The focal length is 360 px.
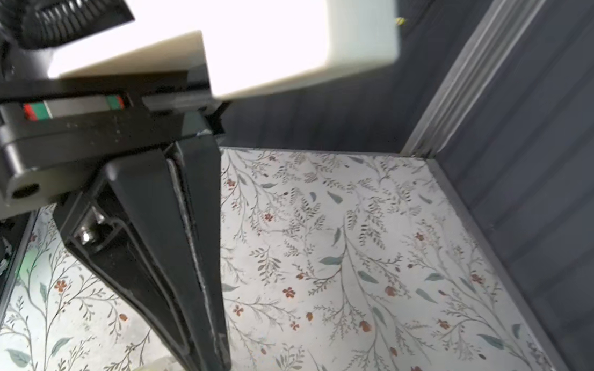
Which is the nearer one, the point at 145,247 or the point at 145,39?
the point at 145,39

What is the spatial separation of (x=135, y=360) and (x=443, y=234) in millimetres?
524

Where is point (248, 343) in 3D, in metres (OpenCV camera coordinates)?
(-0.063, 0.187, 0.448)

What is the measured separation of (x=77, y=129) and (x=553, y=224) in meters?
0.680

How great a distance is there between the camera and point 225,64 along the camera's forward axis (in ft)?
0.229

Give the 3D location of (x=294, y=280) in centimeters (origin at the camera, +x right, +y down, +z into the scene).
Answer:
(-0.9, 12.8, 53.2)

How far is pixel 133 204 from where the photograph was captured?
102mm

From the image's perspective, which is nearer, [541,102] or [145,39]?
[145,39]

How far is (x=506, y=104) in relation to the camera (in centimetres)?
71.3

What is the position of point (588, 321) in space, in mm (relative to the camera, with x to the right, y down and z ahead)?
(363, 169, 581)

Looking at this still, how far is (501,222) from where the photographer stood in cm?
70.6

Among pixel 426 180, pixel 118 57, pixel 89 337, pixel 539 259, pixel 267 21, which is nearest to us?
pixel 267 21

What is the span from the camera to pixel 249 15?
65 millimetres

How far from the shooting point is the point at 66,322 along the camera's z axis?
15.28 inches

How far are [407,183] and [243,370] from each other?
18.28 inches

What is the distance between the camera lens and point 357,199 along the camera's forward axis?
2.240 ft

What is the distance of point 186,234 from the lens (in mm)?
118

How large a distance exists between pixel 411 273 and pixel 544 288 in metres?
0.186

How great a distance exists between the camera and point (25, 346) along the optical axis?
0.356 meters

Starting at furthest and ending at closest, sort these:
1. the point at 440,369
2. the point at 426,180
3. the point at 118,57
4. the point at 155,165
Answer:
the point at 426,180 → the point at 440,369 → the point at 155,165 → the point at 118,57

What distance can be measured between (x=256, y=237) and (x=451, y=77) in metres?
0.468

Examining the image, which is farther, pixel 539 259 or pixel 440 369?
pixel 539 259

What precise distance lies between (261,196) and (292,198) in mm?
56
